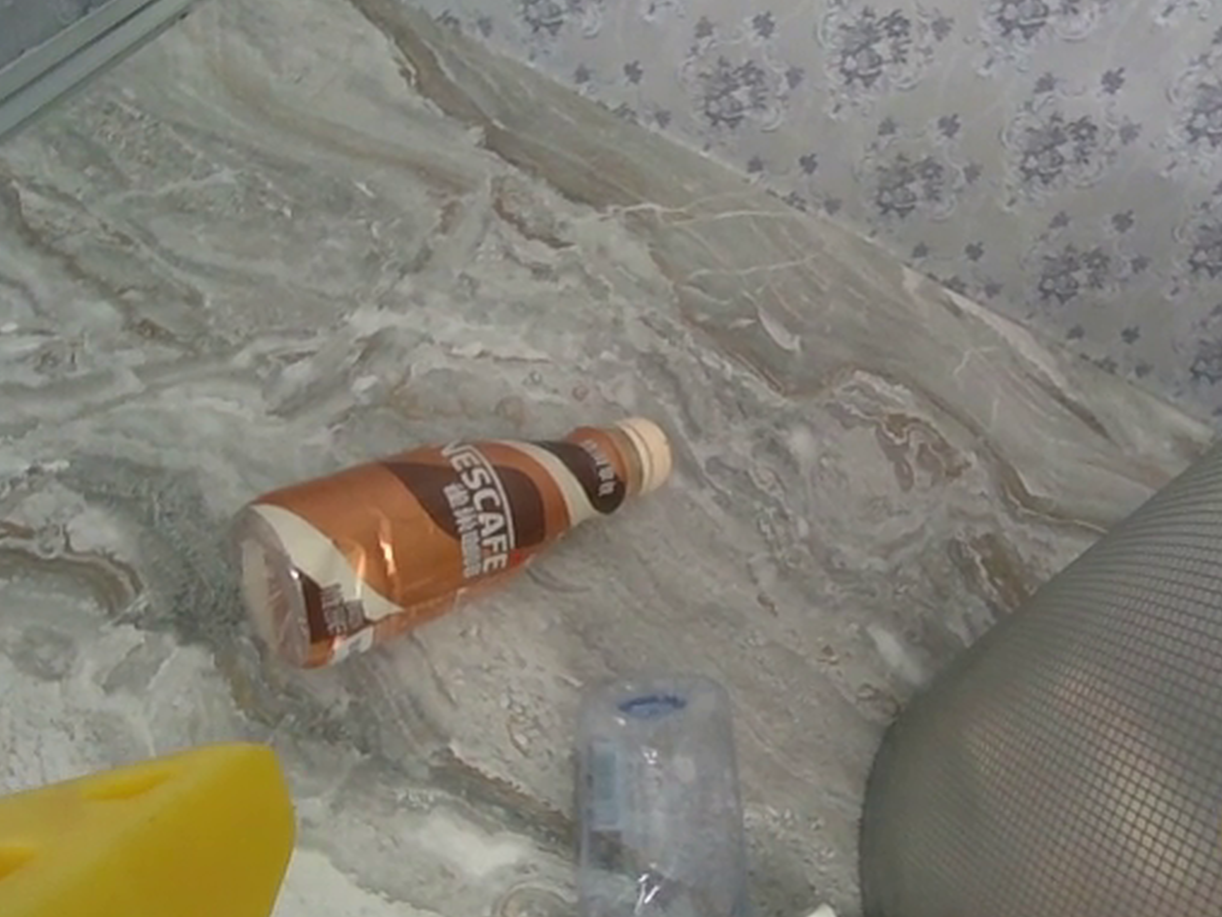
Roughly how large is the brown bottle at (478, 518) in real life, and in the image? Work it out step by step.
True span ≈ 16.4 cm
Endpoints: (246, 596), (669, 455)
Span in the image = √((669 - 246)² + (596 - 455)²) = 446 px
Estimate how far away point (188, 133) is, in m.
0.43
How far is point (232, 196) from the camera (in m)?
0.42
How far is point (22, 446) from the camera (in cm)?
32.8
